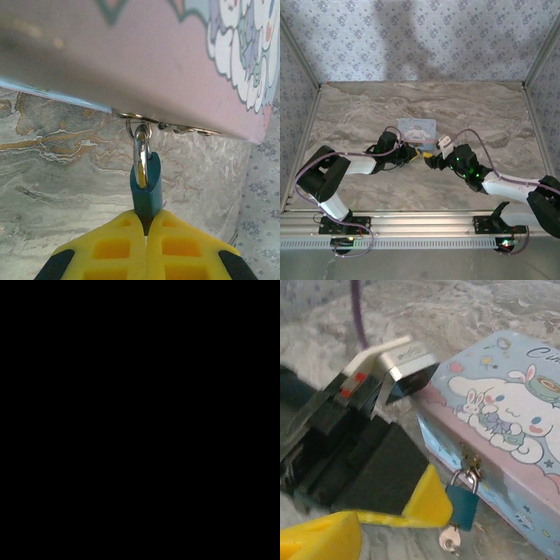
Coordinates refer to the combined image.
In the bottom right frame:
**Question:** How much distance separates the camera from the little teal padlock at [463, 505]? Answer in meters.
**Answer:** 0.194 m

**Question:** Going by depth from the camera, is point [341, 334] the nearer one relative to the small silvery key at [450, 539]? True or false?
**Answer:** False

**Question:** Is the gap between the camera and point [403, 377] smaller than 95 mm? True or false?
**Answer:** False

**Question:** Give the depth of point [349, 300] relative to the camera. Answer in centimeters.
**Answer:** 61.0 cm

